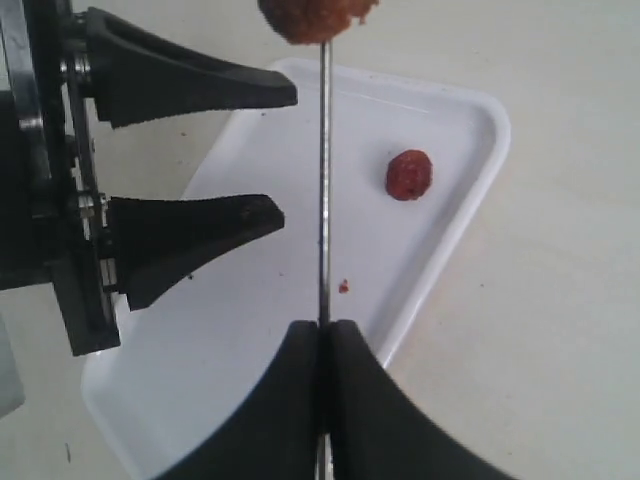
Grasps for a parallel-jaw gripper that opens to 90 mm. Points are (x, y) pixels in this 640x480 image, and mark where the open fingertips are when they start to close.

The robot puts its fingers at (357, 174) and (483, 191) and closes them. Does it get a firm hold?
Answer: Yes

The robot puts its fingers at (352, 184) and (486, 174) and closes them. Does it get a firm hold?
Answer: Yes

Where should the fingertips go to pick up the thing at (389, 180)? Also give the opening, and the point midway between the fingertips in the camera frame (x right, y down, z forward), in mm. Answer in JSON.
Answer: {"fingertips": [[377, 214], [452, 148]], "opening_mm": 47, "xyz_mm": [46, -18, 239]}

